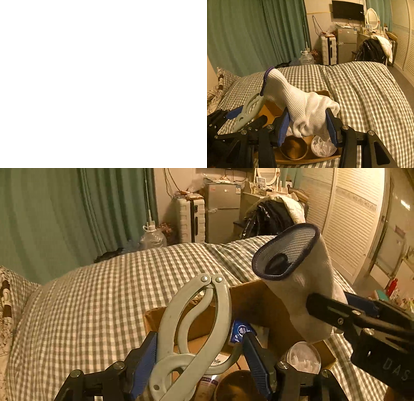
The photo places the white glove seen at 306,112 at a depth of 10.7 cm.
In this photo, of point 374,53 and the checked bed seen at 359,90, the one closer to the camera is the checked bed seen at 359,90.
Of the two, point 267,55 and point 243,53, the farther is point 267,55.
The actual distance between the white glove seen at 306,112 and point 374,53 is close to 115.1 cm.
